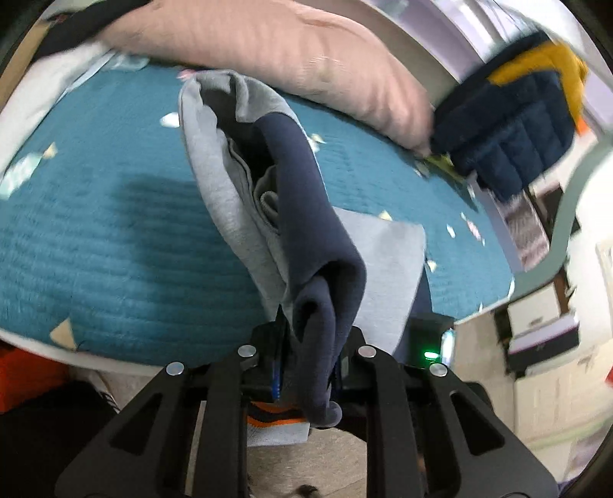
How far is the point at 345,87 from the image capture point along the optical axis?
482 millimetres

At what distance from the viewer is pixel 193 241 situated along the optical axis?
0.816ft

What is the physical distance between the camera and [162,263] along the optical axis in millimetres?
221

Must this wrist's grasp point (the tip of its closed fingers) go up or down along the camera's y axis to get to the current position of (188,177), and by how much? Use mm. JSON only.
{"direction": "up", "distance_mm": 132}

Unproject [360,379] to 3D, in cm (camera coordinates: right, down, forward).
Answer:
(1.8, 4.5, 7.2)

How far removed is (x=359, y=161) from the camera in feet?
1.844

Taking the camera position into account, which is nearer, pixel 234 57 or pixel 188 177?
pixel 188 177

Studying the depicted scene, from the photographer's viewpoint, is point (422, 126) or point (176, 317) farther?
point (422, 126)

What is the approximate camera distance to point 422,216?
61.0cm

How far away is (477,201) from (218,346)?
1312 millimetres

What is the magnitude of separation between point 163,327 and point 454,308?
21.72 inches

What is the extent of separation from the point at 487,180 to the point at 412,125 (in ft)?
1.228

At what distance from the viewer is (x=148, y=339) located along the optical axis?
18.5 centimetres

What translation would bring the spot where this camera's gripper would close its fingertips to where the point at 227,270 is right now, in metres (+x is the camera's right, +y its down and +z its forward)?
(-0.090, -0.011, 0.125)

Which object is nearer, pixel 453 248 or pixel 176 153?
pixel 176 153

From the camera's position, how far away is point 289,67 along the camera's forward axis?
43.1cm

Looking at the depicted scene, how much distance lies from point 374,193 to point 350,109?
24.6 centimetres

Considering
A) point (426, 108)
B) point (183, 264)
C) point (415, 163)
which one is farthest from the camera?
point (415, 163)

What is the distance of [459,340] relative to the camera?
116.4cm

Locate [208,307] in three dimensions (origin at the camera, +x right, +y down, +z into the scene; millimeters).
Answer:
(-105, 62, 230)

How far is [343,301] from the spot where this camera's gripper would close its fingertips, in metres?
0.054

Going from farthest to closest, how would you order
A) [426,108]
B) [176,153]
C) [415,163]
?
1. [415,163]
2. [426,108]
3. [176,153]

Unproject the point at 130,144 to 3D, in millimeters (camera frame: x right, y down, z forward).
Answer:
(-291, -172, 278)

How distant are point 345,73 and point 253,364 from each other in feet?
2.001

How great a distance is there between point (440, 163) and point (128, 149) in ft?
3.456

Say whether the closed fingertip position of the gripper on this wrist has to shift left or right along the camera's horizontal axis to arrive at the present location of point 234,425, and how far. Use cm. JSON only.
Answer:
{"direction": "left", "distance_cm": 1.9}

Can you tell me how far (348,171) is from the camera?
52.3cm
